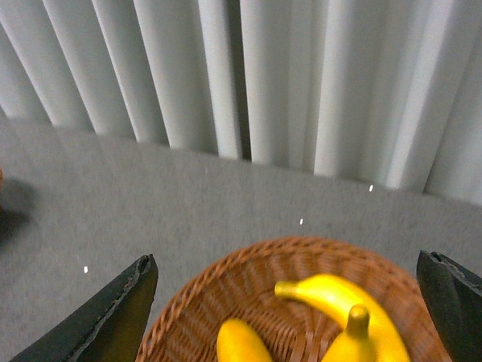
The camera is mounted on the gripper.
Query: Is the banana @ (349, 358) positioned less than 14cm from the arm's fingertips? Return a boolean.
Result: False
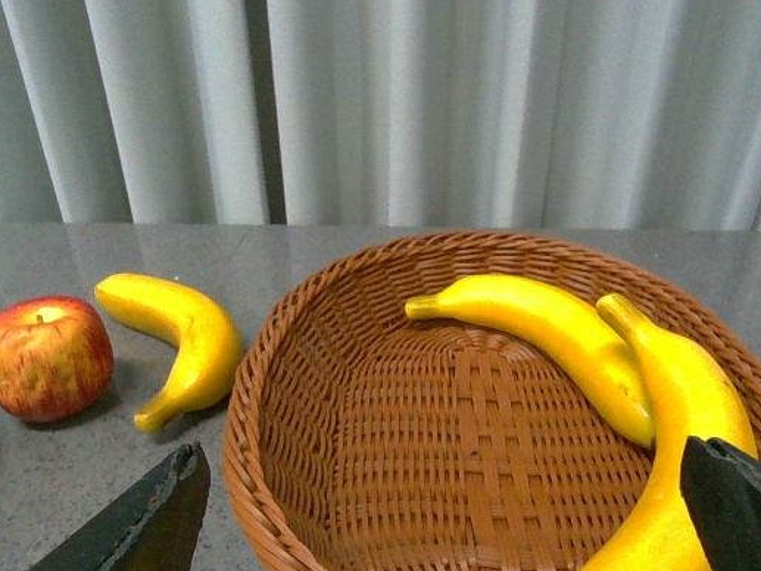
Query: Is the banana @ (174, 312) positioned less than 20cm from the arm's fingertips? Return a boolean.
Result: False
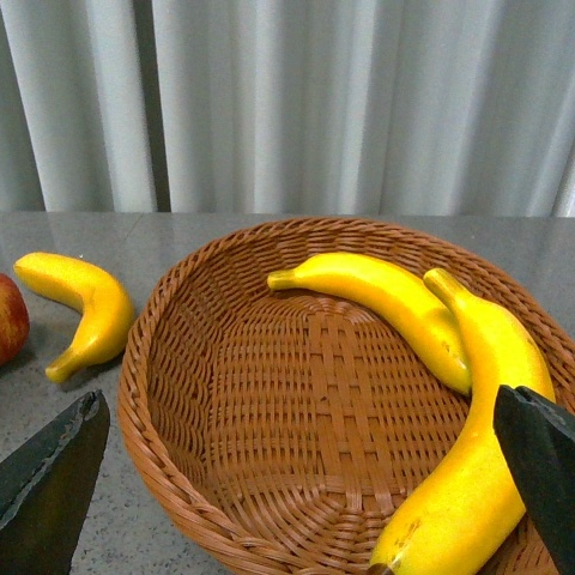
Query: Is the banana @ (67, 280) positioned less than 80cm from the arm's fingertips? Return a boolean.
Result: True
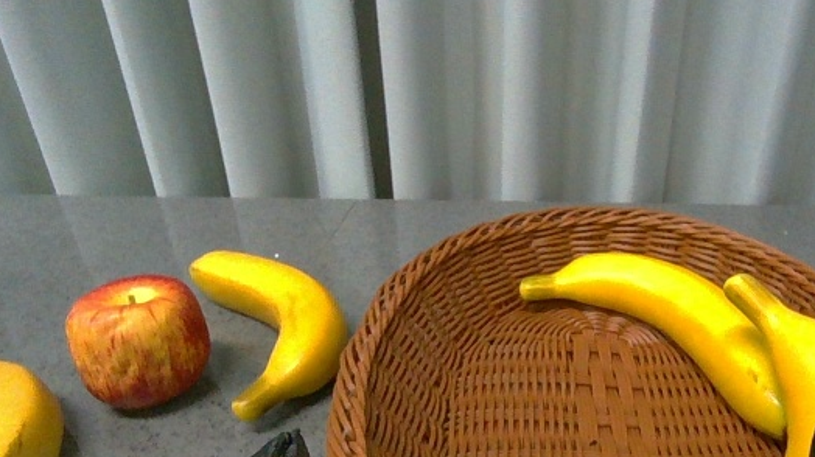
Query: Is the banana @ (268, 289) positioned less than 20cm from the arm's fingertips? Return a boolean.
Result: False
